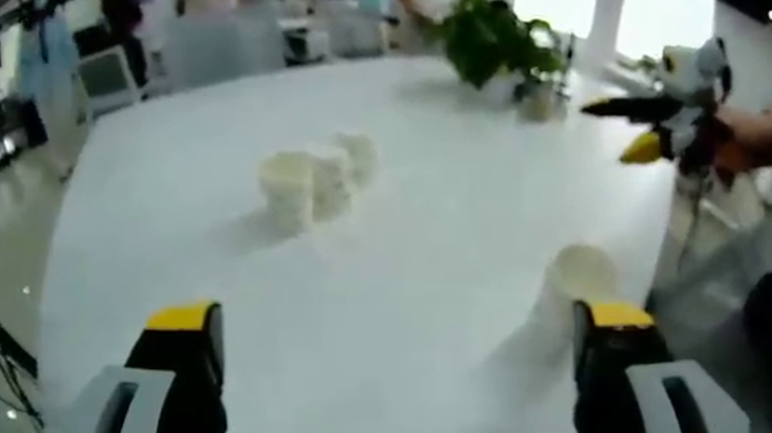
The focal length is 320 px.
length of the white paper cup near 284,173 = 10 centimetres
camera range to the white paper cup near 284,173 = 35 centimetres
